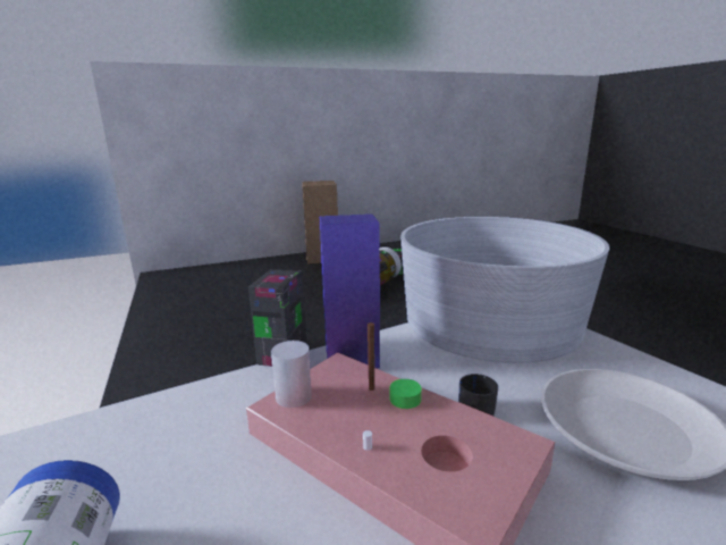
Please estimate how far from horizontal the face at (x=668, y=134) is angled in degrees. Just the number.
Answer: 90
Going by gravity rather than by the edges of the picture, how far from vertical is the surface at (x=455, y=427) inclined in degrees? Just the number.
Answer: 90
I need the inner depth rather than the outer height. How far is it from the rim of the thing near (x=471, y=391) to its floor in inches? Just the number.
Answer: 0.8
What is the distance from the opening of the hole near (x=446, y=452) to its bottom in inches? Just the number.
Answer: 0.6
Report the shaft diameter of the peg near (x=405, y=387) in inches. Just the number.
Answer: 1.0
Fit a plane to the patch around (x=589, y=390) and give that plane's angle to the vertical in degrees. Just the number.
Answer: 67
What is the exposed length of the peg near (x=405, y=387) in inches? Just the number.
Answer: 0.4
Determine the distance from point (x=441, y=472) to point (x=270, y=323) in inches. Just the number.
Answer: 8.9
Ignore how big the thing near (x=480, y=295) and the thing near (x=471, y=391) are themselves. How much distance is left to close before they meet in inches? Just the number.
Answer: 2.7
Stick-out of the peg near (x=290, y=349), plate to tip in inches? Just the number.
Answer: 1.7
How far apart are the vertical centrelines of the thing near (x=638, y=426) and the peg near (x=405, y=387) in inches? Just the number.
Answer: 7.1
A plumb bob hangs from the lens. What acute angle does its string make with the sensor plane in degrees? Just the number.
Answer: 19
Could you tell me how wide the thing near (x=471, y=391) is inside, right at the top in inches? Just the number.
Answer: 1.2
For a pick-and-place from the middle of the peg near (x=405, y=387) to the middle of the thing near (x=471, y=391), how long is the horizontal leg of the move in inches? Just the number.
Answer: 2.6
